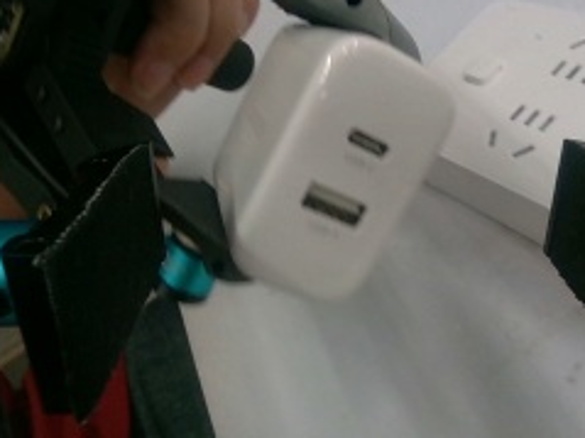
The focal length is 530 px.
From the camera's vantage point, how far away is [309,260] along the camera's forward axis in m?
0.108

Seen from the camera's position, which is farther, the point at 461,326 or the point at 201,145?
the point at 201,145

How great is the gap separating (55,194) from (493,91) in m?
0.165

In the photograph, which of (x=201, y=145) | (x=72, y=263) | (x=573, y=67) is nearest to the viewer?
(x=72, y=263)

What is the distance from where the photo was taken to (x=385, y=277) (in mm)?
220

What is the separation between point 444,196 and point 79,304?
17.9 cm

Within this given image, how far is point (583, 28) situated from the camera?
8.07 inches

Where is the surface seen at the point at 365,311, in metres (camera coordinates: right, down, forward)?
(0.030, 0.037, 0.216)

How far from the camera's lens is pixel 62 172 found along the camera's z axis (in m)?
0.141

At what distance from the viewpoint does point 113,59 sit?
17.8 centimetres

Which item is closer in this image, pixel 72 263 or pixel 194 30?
pixel 72 263

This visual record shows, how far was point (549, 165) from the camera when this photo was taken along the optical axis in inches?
7.01

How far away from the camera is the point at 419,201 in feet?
0.767

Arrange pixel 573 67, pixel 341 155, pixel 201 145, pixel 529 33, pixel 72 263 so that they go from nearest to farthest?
1. pixel 72 263
2. pixel 341 155
3. pixel 573 67
4. pixel 529 33
5. pixel 201 145

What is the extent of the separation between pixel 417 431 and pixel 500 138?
0.109 metres

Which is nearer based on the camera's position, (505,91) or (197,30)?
(197,30)

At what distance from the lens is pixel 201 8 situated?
172 millimetres

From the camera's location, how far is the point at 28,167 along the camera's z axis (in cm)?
14.0

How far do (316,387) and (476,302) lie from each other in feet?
0.225

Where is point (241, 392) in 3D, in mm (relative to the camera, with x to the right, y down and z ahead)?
(-21, 72, 223)

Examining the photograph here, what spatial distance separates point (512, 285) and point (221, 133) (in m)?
0.213

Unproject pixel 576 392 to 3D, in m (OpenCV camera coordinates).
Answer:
(0.088, 0.054, 0.162)

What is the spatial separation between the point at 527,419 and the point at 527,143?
0.307 feet
